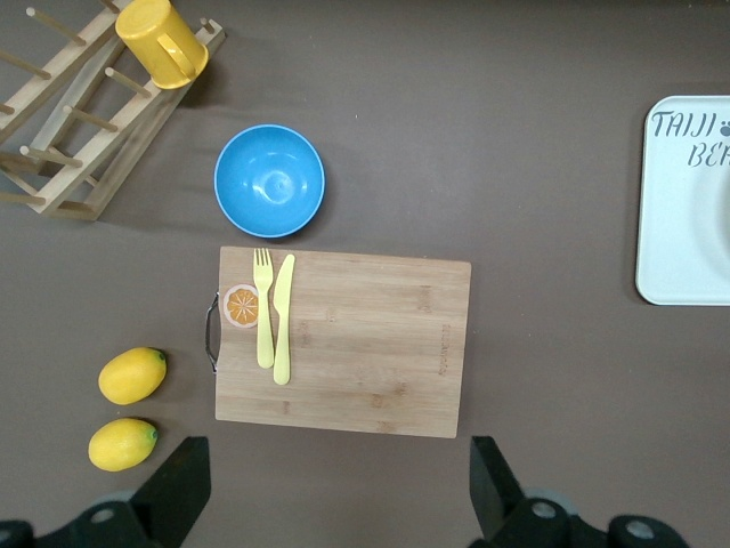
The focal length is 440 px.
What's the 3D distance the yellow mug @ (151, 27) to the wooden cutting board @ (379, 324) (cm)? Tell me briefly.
I'd say 41.7 centimeters.

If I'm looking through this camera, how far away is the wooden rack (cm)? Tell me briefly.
Around 52.6 centimeters.

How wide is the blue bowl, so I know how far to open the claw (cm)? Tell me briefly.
Just about 13.2 centimeters.

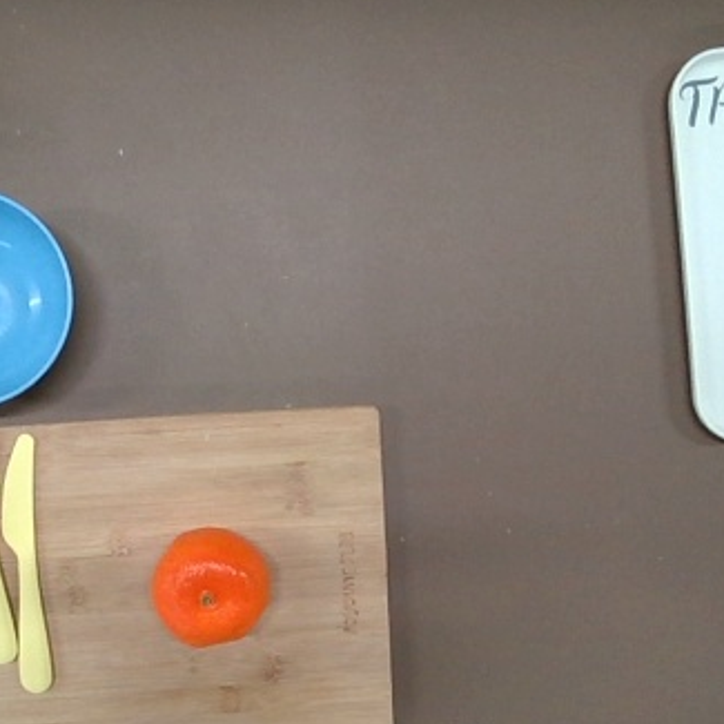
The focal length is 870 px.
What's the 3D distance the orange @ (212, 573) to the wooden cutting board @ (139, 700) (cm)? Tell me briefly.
I'd say 12.7 centimeters.

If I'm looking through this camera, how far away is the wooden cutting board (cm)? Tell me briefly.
Around 58.2 centimeters.

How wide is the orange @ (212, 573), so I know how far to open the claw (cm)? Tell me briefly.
Just about 7.0 centimeters.

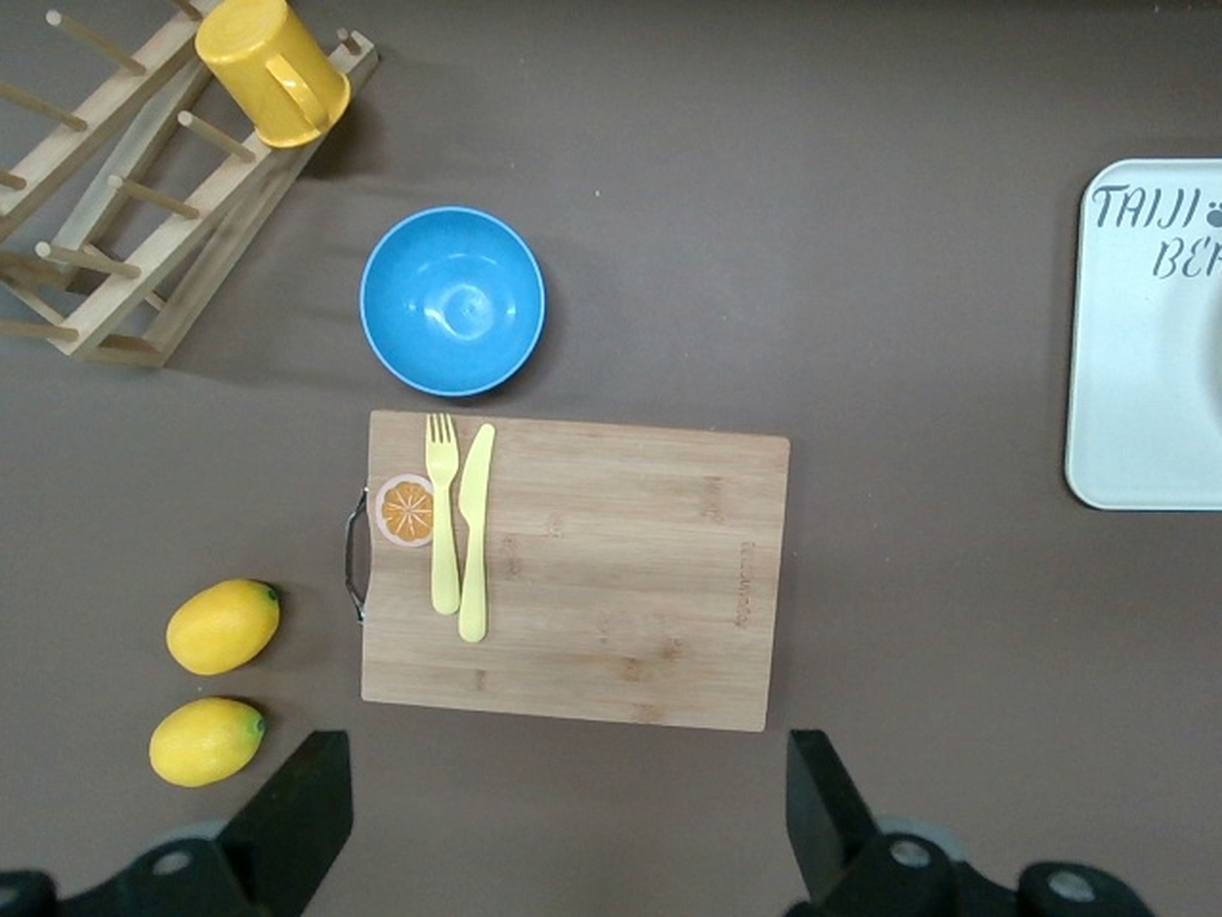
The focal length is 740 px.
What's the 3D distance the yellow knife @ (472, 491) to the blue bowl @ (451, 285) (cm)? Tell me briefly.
I'd say 15.9 centimeters.

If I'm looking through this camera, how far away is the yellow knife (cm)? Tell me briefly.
Around 57.7 centimeters.

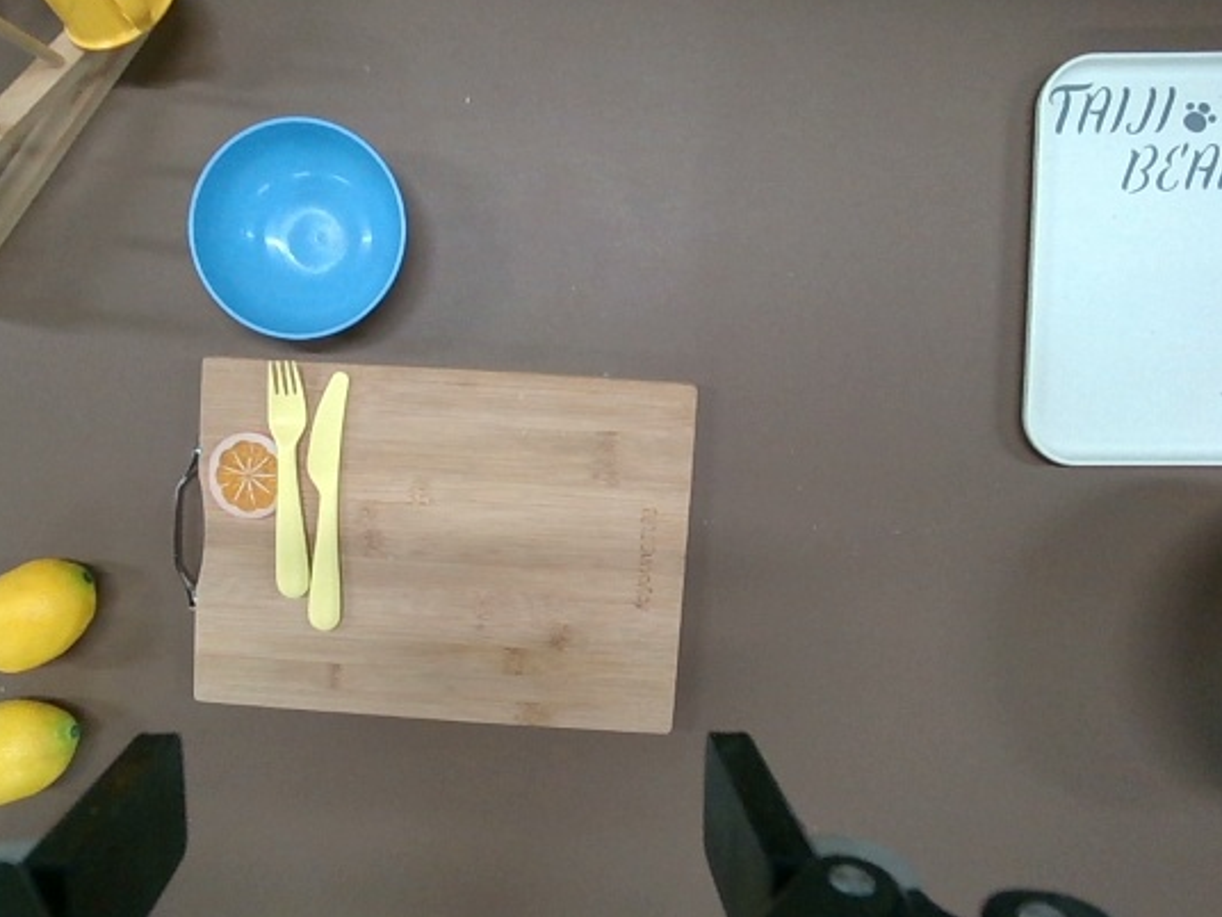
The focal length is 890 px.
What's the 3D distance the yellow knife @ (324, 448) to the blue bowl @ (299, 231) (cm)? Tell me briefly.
I'd say 14.2 centimeters.

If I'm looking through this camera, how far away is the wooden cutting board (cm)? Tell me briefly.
Around 58.7 centimeters.

